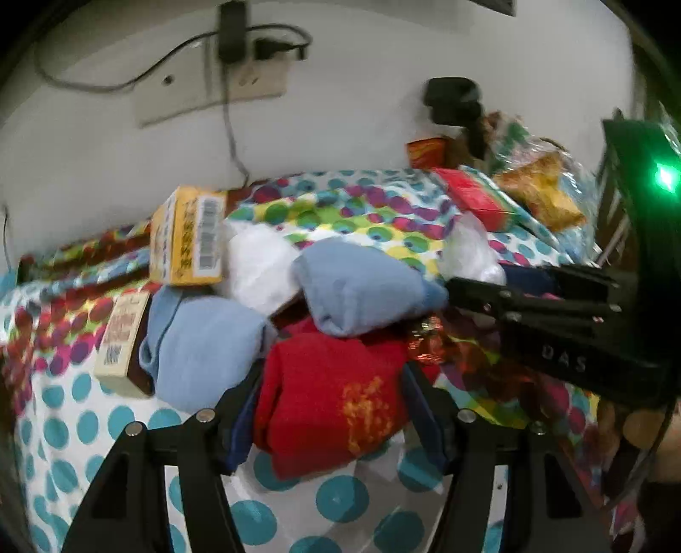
If I'm looking through this camera, how far away is pixel 314,86? Give it in mm. Number only. 236
Estimate how far from the lens pixel 460,362 is. Give it in mm. Number only. 145
Estimate the distance from the camera to pixel 326,134. Give it in mm. Number only. 289
What distance separates pixel 416,212 from pixel 314,86? Give it in mm. Number only. 194
I want to know how far pixel 458,388 is from the camera. Give it in mm. Number only. 133
